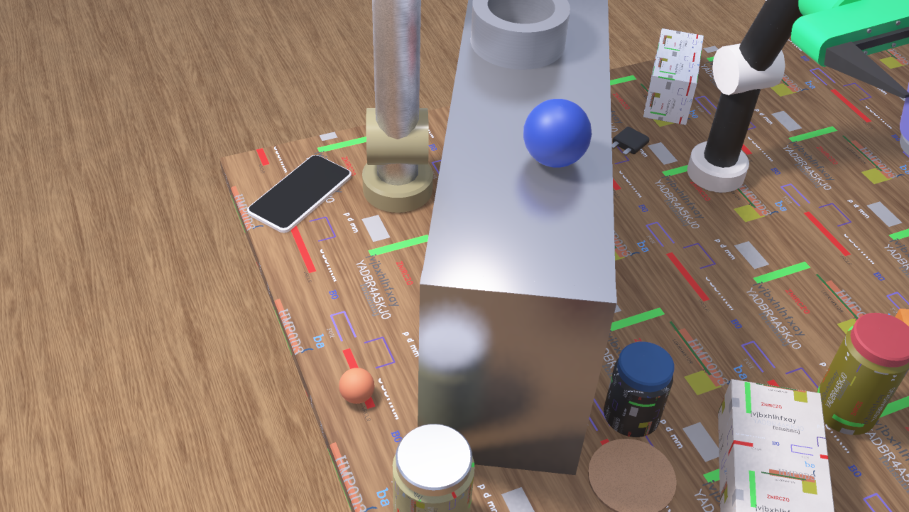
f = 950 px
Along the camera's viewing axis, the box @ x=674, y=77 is 5 ft out.
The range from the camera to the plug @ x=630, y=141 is 5 ft.
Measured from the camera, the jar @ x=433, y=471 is 3 ft away.
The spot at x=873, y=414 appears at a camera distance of 3 ft.
